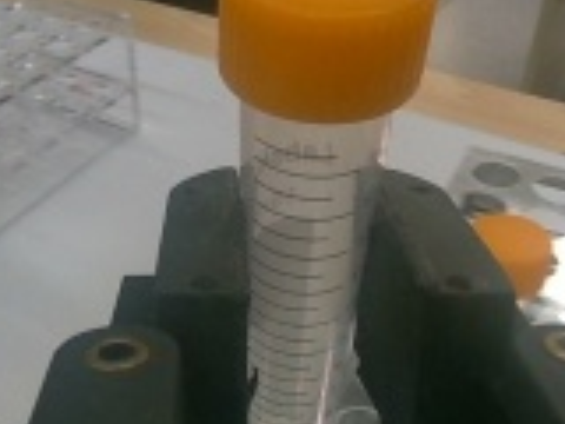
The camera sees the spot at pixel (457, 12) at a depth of 2388 millimetres.
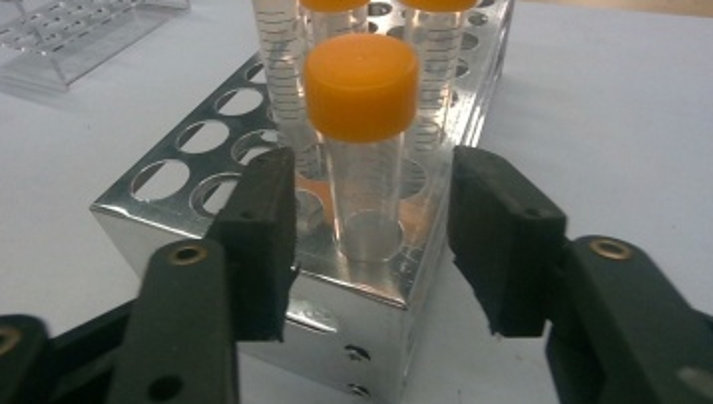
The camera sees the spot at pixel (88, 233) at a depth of 221 millimetres.
